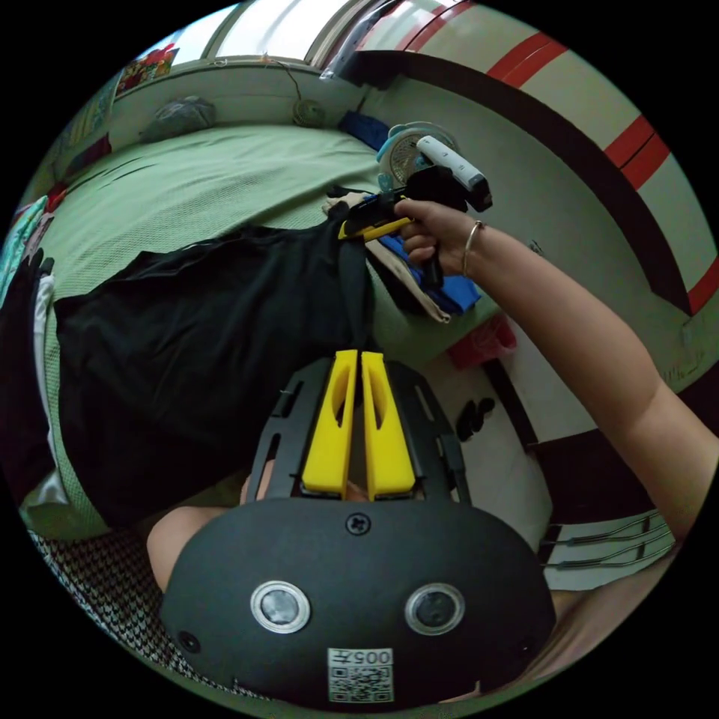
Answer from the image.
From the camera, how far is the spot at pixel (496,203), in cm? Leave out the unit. 76.6
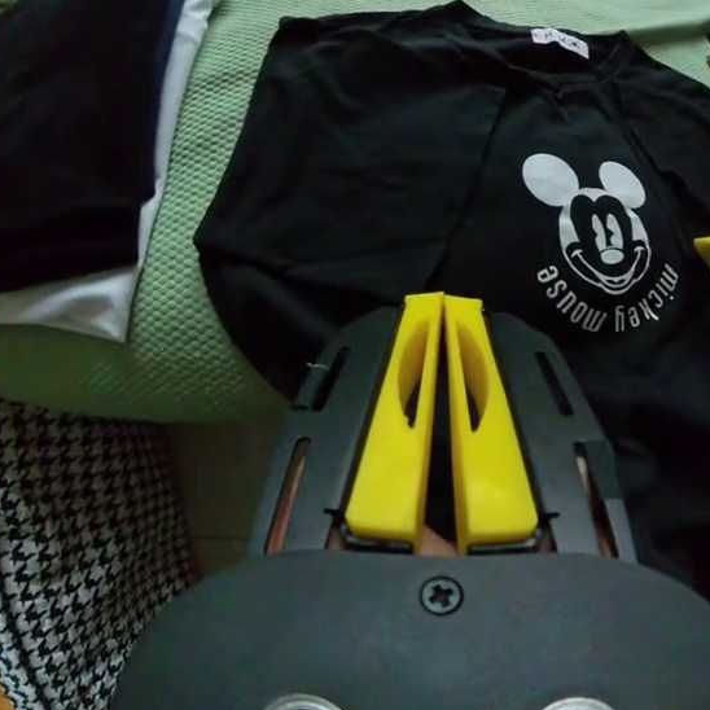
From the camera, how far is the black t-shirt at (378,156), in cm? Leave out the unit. 24.8
